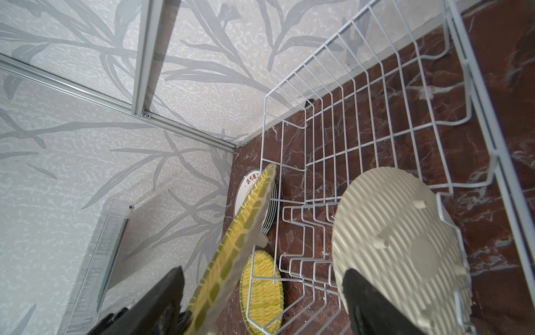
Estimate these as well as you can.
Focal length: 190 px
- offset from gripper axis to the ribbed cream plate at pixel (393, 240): Right by 0.12 m, down by 0.05 m.
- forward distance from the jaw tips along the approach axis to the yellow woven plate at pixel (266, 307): 0.20 m.
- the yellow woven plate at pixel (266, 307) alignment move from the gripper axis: Right by 0.01 m, down by 0.38 m.
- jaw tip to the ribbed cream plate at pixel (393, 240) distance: 0.15 m.
